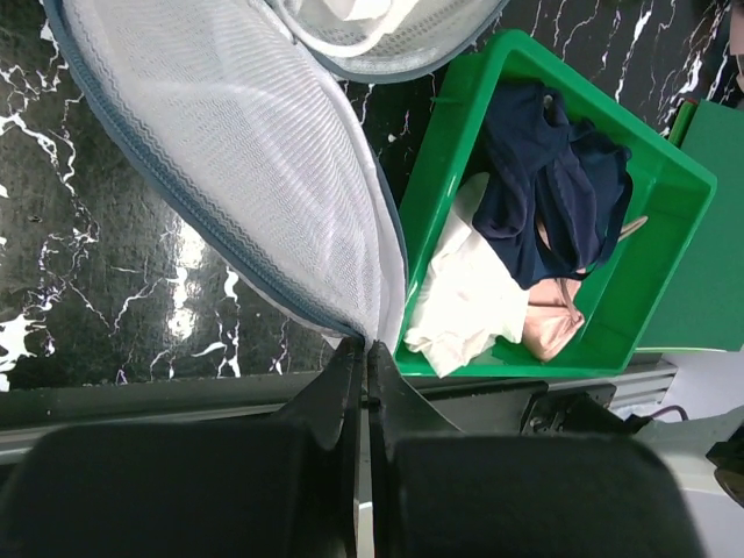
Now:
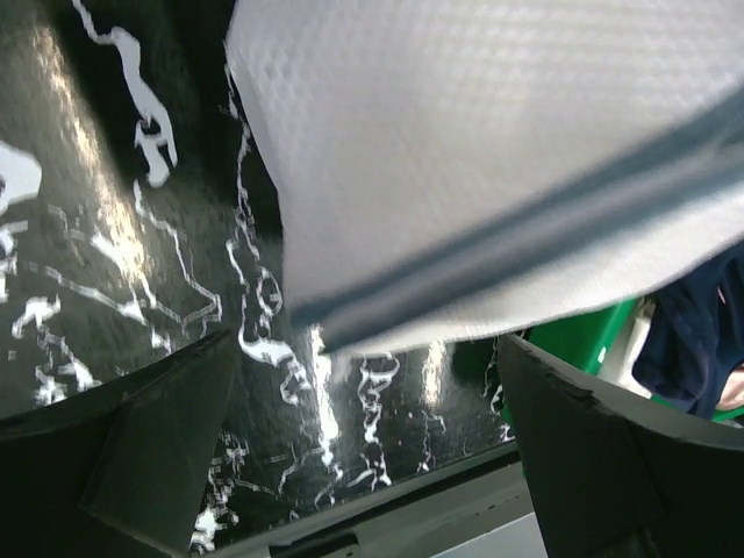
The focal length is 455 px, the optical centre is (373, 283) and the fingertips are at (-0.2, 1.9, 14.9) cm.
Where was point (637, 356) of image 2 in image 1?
[477, 208]
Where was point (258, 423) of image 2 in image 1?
[119, 204]
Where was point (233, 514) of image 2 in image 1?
[49, 338]
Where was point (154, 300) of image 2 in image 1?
out of view
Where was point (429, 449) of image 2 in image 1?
[286, 341]
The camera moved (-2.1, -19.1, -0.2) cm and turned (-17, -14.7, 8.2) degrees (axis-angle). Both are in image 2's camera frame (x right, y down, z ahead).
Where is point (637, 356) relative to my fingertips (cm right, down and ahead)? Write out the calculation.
Same point in image 1: (477, 208)
Lens distortion: small
Without the rotation = (477, 208) rotated by (17, 14.7, -8.2) degrees = (606, 13)
Shift in y = 13 - 356 = -343 px
Pixels from centre = 13 - 283 = -270 px
Depth = (focal length · move down - pixels from centre · move ahead) / shift = (455 · (-19.1) - (-270) · (-0.2)) / (-343) = (-8690.5 - 54) / (-343) = -8744.5 / (-343) = 25.5 cm
Right of the camera ≈ 15.0 cm
Down from the camera ≈ 4.1 cm
From the fingertips = (right, down, depth) - fingertips = (15.0, 4.1, 25.5) - (-0.2, 1.9, 14.9) = (15.2, 2.2, 10.6) cm
Would the fingertips close on that exact spot? no
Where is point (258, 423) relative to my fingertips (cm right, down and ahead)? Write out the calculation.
Same point in image 1: (119, 204)
Lens distortion: small
Without the rotation = (119, 204) rotated by (17, 14.7, -8.2) degrees = (224, 100)
Shift in y = 100 - 423 = -323 px
Pixels from centre = 100 - 283 = -183 px
Depth = (focal length · move down - pixels from centre · move ahead) / shift = (455 · (-19.1) - (-183) · (-0.2)) / (-323) = (-8690.5 - 36.6) / (-323) = -8727.1 / (-323) = 27.0 cm
Right of the camera = (x - centre x) · depth / focal length = (258 - 373) · 27.0 / 455 = -6.8 cm
Down from the camera = (y - centre y) · depth / focal length = (423 - 283) · 27.0 / 455 = 8.3 cm
From the fingertips = (right, down, depth) - fingertips = (-6.8, 8.3, 27.0) - (-0.2, 1.9, 14.9) = (-6.6, 6.4, 12.1) cm
Would the fingertips close on that exact spot? no
